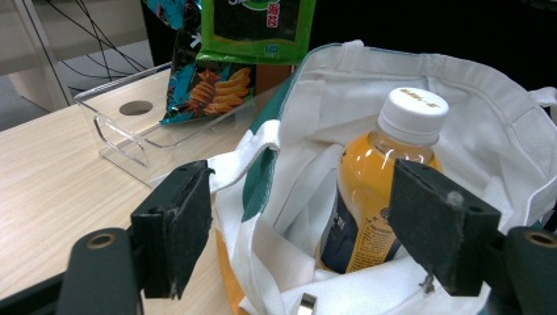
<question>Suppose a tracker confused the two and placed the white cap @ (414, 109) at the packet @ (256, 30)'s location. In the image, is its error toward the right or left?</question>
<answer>Left.</answer>
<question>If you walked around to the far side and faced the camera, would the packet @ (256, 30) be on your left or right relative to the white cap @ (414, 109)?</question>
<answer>Right.</answer>
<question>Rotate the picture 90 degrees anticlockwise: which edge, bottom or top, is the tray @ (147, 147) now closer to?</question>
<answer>Bottom.</answer>
